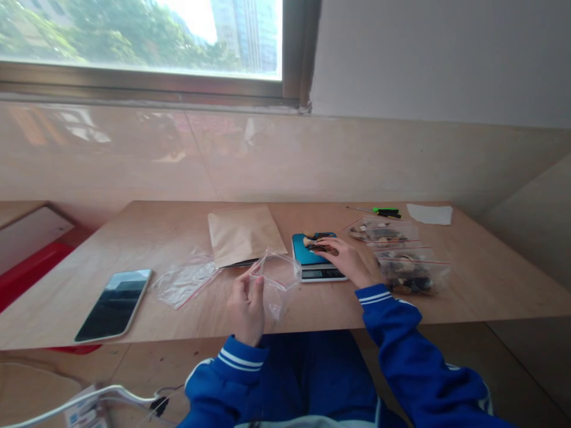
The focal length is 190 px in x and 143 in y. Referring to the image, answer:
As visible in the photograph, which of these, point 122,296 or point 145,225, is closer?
point 122,296

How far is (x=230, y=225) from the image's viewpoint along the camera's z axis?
21.46 inches

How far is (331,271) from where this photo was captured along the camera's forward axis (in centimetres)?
45.1

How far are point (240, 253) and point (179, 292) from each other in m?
0.158

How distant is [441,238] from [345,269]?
16.87 inches

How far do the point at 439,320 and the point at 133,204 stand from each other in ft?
3.139

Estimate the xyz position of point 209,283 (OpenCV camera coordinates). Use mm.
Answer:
(-170, 212, 447)

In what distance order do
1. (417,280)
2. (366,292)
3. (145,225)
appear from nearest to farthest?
1. (366,292)
2. (417,280)
3. (145,225)

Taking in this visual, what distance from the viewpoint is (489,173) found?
0.624 meters

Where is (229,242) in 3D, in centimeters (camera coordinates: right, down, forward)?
(-14.2, 9.8, 50.1)

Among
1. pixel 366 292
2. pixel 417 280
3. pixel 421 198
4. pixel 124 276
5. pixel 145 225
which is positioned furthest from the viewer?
pixel 421 198

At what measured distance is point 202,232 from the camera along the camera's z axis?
596 millimetres

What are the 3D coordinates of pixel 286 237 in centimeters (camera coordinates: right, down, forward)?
(0.6, 9.6, 57.4)

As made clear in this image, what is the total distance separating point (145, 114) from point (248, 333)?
341.6 centimetres

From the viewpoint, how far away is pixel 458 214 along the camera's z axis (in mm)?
657

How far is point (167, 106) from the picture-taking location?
0.488 meters

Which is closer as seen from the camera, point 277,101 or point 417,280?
point 417,280

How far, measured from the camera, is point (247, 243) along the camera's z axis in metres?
0.498

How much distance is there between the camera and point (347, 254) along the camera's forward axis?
1.186 feet

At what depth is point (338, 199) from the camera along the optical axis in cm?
71.2

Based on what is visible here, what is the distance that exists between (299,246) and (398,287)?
0.256 m

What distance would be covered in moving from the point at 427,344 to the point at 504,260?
0.470 metres

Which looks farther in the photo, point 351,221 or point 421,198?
point 421,198
